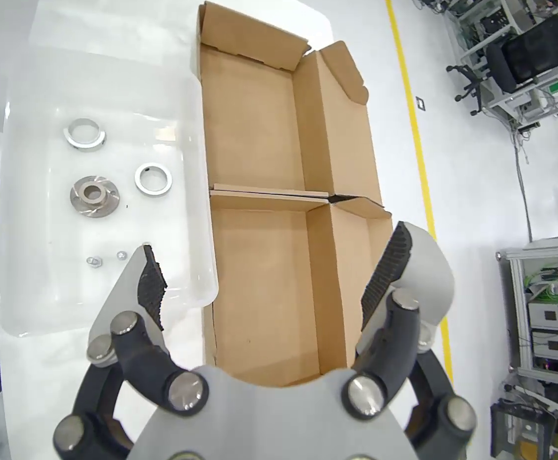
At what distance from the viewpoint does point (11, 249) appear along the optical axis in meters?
0.267

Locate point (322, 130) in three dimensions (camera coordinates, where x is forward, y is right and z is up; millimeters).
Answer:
(460, 80, 191)

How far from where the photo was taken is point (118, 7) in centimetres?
37.0

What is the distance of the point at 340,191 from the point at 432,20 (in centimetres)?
354.1

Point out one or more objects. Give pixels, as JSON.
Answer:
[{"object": "rings", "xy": [84, 134]}]

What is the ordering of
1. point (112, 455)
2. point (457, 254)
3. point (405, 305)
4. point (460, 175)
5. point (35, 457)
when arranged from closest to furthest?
point (112, 455)
point (405, 305)
point (35, 457)
point (457, 254)
point (460, 175)

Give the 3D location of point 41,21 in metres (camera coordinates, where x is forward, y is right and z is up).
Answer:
(0.315, -0.357, 0.314)

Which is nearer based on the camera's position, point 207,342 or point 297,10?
point 207,342

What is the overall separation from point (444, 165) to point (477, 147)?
2.745 feet

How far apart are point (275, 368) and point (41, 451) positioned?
0.315m

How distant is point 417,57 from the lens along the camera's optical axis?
219.6cm

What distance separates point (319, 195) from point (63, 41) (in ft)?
1.502

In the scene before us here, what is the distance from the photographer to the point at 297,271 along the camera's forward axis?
17.51 inches

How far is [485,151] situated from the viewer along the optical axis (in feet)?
8.348

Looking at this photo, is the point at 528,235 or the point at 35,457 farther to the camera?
the point at 528,235

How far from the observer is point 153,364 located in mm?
66

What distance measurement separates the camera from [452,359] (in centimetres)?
176.1

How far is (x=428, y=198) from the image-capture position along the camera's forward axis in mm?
1889
